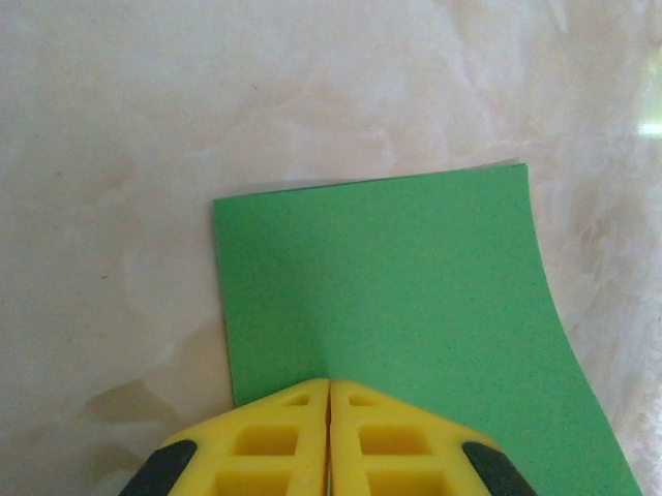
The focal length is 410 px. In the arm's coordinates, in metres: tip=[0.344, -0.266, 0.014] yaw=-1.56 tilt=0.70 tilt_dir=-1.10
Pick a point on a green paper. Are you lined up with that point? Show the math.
Green paper: pixel (400, 286)
Spot straight below the gripper: (327, 399)
Offset right in the picture ~ 0.020 m
Offset up in the picture ~ 0.024 m
Picture right, in the arm's axes = (cos(yaw), sin(yaw)) = (cos(-1.56), sin(-1.56)) = (0.011, -1.000)
Picture up, in the arm's axes = (-sin(yaw), cos(yaw)) = (1.000, 0.011)
Move = offset right * picture right + offset up * picture up = 0.020 * (0.011, -1.000) + 0.024 * (1.000, 0.011) = (0.024, -0.020) m
Goal = tip + move = (0.344, -0.266) + (0.024, -0.020) = (0.368, -0.286) m
Length of the move = sqrt(0.024**2 + (-0.020)**2) = 0.031 m
Lined up (within 0.02 m)? 0.031 >= 0.02, so no
